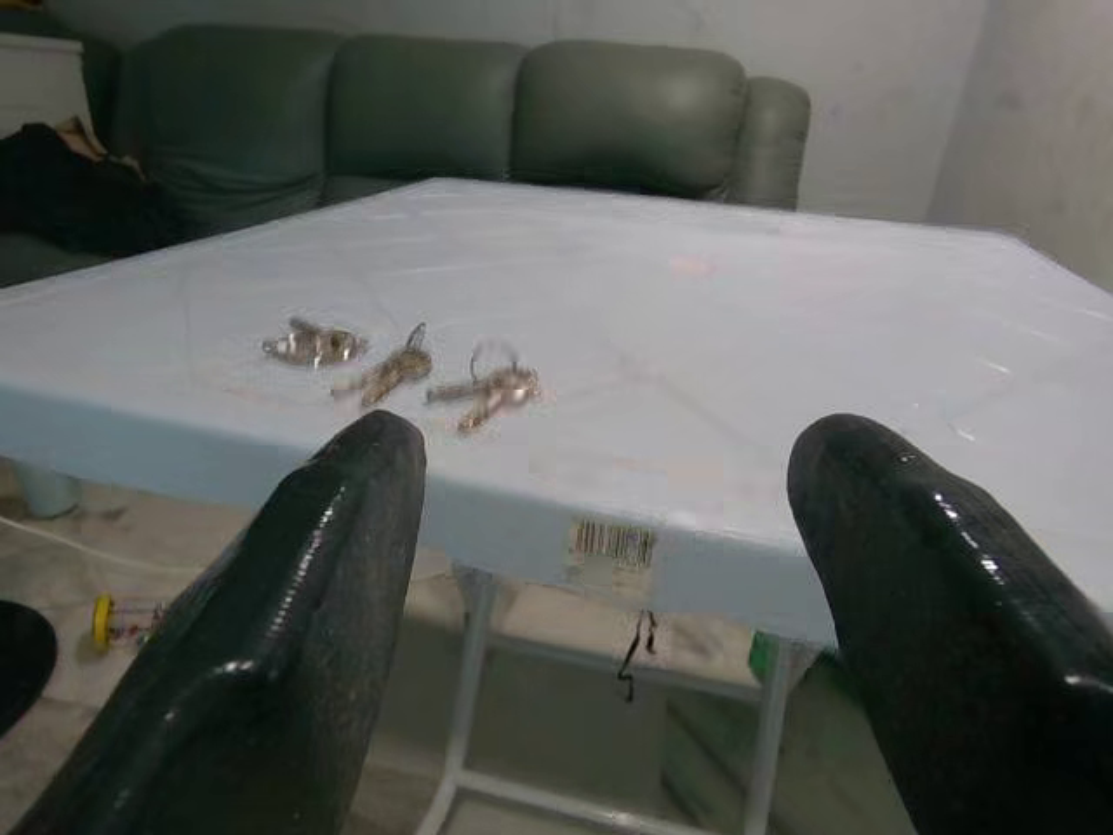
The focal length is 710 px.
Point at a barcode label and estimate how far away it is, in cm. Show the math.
Pixel: (619, 543)
Opposite edges: (573, 539), (650, 551)
Span in pixels = √((650 - 573)² + (551 - 539)²) = 78 px
Real span ≈ 2.8 cm
Depth = focal length × real span / span in pixels = 710 × 2.8 / 78 = 25.5 cm
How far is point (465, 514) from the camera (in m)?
0.26
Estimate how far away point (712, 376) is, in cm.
35.9
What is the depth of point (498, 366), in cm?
35.1
